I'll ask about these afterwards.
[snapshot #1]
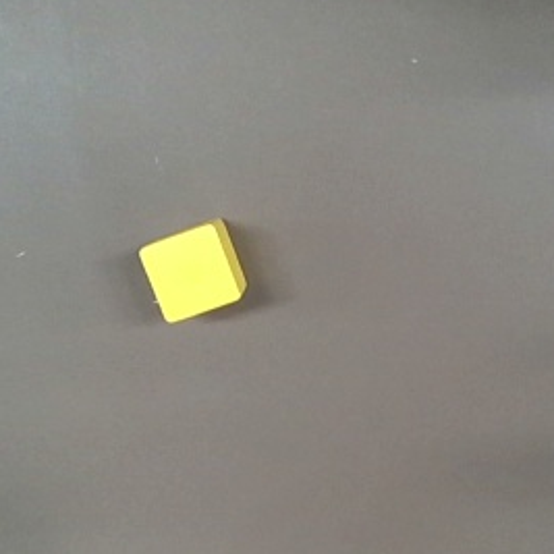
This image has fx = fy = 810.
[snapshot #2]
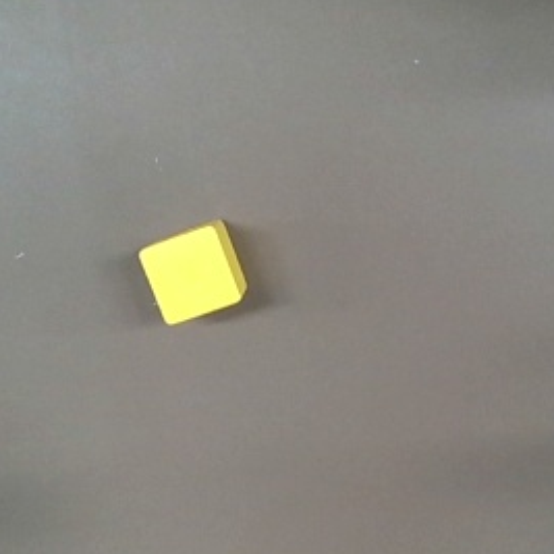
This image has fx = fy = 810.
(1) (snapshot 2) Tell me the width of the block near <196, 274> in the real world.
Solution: about 0.057m
